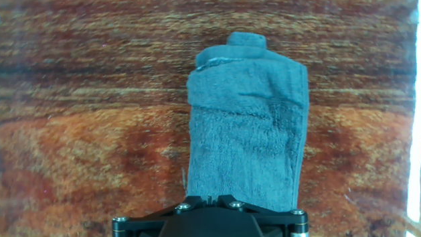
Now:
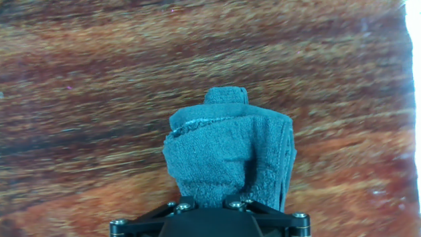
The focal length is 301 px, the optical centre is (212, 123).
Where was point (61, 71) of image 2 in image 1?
[51, 10]
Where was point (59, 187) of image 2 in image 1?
[33, 110]
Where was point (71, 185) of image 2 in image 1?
[44, 110]
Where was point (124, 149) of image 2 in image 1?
[94, 87]
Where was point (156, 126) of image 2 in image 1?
[125, 73]
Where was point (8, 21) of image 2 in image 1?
out of view
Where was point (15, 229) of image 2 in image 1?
out of view
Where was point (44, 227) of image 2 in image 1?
[15, 142]
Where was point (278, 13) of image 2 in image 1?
out of view
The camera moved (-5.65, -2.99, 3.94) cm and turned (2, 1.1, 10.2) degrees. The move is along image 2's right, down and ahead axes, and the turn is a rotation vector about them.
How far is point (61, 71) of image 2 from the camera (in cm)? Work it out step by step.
Same point in image 1: (51, 10)
Lens distortion: small
With the camera's turn undone = (51, 10) rotated by (-2, -1.1, -10.2) degrees = (29, 51)
Disparity in x = 29 - 61 = -32 px
Pixels from centre = 29 - 212 = -183 px
Depth = (focal length × move right - pixels from centre × move ahead) / disparity = (301 × (-5.65) - (-183) × 3.94) / (-32) = (-1700.65 - (-721.02)) / (-32) = -979.63 / (-32) = 30.6 cm
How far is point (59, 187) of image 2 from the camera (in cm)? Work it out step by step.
Same point in image 1: (33, 110)
Lens distortion: small
With the camera's turn undone = (33, 110) rotated by (-2, -1.1, -10.2) degrees = (26, 153)
Disparity in y = 153 - 187 = -34 px
Pixels from centre = 153 - 123 = 30 px
Depth = (focal length × move down - pixels from centre × move ahead) / disparity = (301 × (-2.99) - 30 × 3.94) / (-34) = (-899.99 - 118.2) / (-34) = -1018.19 / (-34) = 29.9 cm
